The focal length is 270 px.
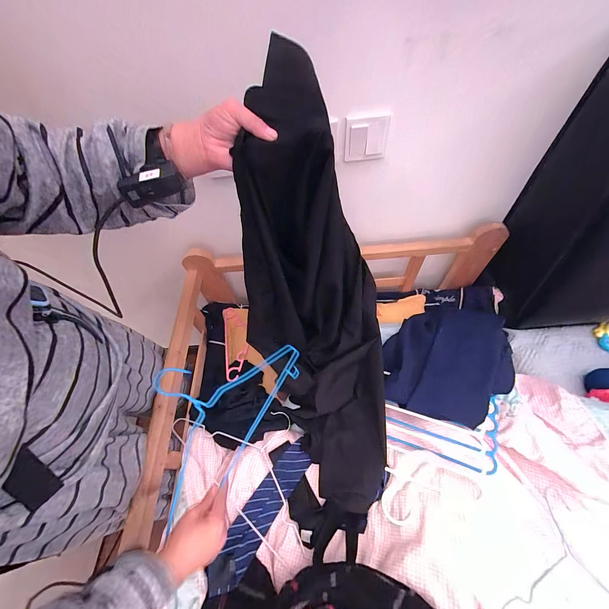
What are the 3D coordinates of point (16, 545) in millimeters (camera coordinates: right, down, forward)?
(-340, 284, 315)

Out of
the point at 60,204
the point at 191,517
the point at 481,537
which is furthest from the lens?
the point at 481,537

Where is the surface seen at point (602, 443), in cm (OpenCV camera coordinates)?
(59.5, 27.7, 53.3)

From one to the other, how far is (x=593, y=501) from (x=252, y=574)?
0.656 meters

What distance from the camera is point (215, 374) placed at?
0.803 m

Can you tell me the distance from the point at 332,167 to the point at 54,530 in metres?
0.602

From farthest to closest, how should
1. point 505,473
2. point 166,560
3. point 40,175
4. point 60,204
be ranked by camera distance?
point 505,473 > point 166,560 > point 60,204 > point 40,175

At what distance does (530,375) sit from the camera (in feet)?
2.394

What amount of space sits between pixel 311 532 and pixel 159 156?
0.693 meters

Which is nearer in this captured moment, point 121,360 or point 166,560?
point 166,560

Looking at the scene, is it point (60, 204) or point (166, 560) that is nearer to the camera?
point (60, 204)

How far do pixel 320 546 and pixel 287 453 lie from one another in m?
0.172

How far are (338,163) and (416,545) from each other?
30.86 inches

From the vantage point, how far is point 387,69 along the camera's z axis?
0.448 m

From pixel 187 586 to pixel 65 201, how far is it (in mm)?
667

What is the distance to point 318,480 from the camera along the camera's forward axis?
56.2cm

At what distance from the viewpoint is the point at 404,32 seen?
0.377 metres

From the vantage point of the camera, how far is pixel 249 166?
350mm

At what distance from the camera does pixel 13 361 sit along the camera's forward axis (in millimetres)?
231

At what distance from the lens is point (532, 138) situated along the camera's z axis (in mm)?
694

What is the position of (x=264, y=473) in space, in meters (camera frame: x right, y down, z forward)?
(-0.090, 0.376, 0.594)

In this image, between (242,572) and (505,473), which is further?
(505,473)

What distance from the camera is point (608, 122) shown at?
1.753ft
